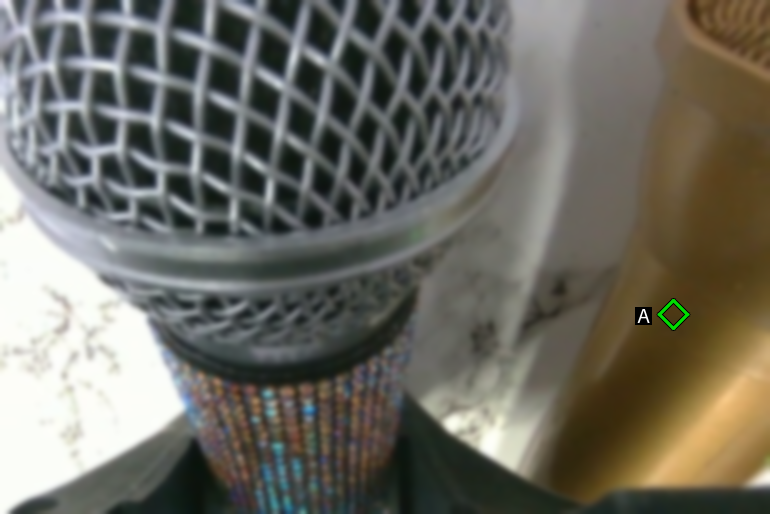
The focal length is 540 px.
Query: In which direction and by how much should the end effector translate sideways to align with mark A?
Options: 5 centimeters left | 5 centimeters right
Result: 5 centimeters right
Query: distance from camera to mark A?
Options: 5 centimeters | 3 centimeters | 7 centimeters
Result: 7 centimeters
